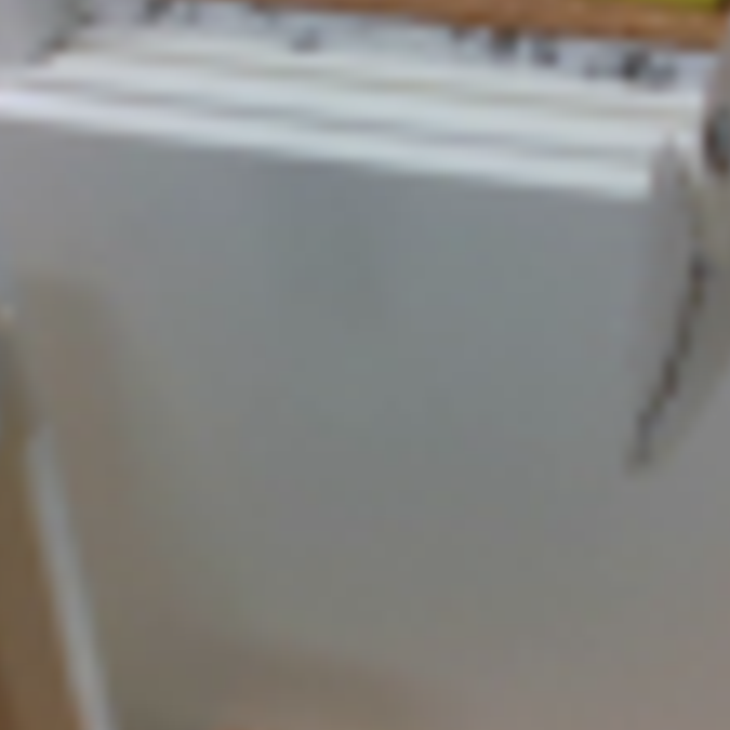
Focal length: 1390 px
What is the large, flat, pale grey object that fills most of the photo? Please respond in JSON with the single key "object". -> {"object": "panel"}
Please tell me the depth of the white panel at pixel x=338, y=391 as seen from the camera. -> about 0.36 metres
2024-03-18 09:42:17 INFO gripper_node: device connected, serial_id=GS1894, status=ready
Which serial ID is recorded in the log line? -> The recorded serial ID is GS1894.
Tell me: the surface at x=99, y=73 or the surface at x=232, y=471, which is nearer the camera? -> the surface at x=99, y=73
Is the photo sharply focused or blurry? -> The photo is blurry, with little fine detail visible.
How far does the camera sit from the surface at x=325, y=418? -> about 0.37 metres
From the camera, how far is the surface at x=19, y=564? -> about 0.33 metres
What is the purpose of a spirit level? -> A spirit level is used to check whether a surface is horizontal or vertical.
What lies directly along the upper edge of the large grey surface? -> A band of pale, parallel ridges lies along its upper edge.
